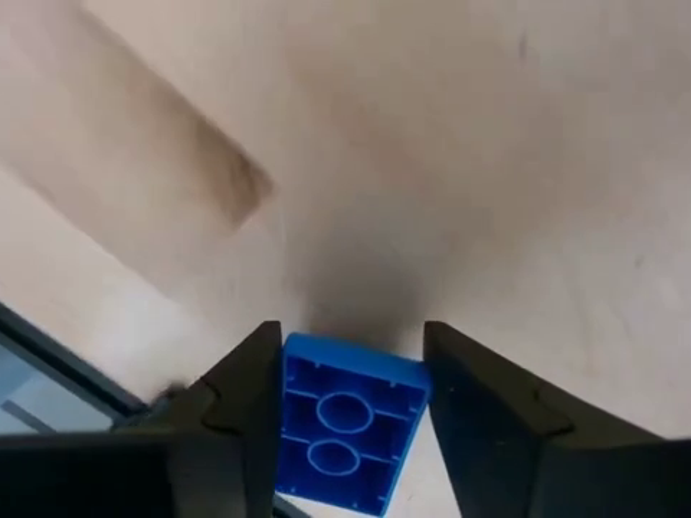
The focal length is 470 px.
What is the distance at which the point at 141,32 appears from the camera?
0.294ft

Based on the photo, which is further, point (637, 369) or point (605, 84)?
point (637, 369)

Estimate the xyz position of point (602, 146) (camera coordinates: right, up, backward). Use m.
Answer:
(0.048, 0.021, -0.091)

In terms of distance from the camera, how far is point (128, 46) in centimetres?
9.1

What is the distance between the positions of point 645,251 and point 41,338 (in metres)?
0.166

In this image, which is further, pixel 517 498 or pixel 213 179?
pixel 213 179

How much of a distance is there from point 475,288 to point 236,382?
6.3 cm

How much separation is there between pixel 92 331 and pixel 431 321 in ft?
0.337

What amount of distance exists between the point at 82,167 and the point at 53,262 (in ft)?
0.113

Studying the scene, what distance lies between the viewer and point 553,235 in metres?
0.102

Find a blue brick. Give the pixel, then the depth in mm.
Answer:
(344,422), 103 mm

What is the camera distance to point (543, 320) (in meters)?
0.114

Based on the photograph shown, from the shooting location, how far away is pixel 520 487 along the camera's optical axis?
65 millimetres

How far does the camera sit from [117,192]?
110 mm

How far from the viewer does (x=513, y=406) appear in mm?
67

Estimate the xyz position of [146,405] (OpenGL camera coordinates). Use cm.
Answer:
(-6.8, -4.9, -15.2)

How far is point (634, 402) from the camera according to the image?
0.124 meters

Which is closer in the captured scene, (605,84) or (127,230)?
(605,84)
